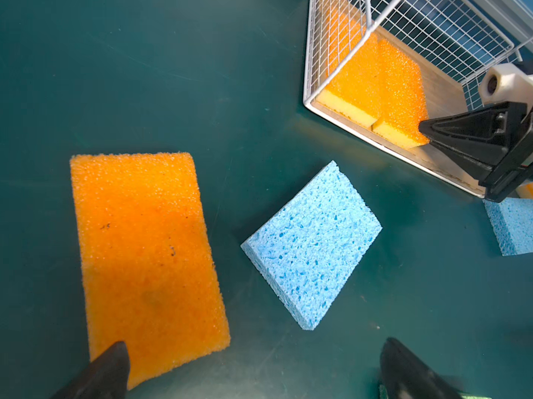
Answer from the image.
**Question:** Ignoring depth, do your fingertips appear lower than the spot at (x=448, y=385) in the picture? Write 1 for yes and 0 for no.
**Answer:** 0

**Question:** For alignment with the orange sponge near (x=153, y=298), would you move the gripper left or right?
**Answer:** left

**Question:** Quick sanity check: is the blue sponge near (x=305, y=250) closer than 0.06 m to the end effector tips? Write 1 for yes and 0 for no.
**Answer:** 0

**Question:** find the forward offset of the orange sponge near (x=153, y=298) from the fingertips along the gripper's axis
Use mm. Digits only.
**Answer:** 42

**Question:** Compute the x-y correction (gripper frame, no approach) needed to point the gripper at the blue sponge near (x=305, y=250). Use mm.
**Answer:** 41 right and 24 down

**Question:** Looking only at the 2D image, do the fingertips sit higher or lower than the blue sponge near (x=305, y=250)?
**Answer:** lower

